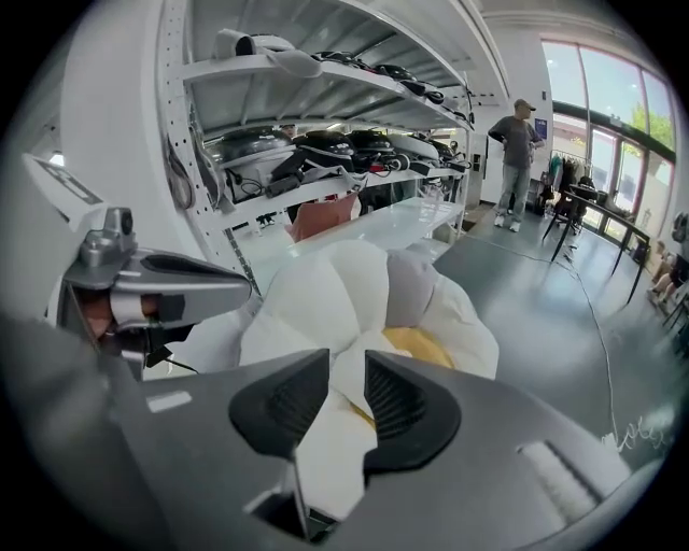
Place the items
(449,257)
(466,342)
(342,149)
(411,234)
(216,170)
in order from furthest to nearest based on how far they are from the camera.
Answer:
(449,257)
(411,234)
(342,149)
(466,342)
(216,170)

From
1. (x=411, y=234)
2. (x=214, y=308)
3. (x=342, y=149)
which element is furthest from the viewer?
(x=411, y=234)

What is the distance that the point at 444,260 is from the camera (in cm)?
129.3

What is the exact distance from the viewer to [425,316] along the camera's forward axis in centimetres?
61.0

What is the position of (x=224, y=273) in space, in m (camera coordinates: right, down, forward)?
(-0.109, 0.001, 0.123)

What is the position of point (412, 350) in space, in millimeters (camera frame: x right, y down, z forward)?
(221, 268, 512)

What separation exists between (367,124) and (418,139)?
1.722ft

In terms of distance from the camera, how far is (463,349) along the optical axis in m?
0.46

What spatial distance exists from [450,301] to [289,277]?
1.986ft

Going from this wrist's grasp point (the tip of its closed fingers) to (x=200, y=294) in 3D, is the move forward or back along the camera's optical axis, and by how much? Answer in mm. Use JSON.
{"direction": "back", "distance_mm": 21}

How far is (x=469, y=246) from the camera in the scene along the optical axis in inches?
56.10

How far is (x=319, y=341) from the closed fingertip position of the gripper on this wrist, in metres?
0.35

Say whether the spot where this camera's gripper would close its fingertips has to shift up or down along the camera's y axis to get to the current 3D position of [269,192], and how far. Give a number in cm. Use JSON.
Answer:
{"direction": "up", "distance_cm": 26.0}

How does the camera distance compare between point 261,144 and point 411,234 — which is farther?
point 411,234

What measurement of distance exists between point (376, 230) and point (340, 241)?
0.60 meters

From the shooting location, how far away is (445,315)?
568 mm

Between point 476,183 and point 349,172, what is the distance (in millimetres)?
4111

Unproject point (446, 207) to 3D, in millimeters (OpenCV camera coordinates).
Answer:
(946, -641, 1386)

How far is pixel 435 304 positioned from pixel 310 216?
1.04 m

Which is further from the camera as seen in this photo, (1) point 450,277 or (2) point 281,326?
(1) point 450,277

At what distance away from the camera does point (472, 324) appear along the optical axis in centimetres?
51.4

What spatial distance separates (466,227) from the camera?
228.2 centimetres

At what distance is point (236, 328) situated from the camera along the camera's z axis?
1.269ft

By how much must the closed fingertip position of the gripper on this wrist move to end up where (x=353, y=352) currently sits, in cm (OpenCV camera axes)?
(2.0, 17.4, 33.0)

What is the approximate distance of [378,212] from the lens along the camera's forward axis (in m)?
1.43

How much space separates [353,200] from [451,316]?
127.4cm

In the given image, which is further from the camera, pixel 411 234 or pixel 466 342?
pixel 411 234
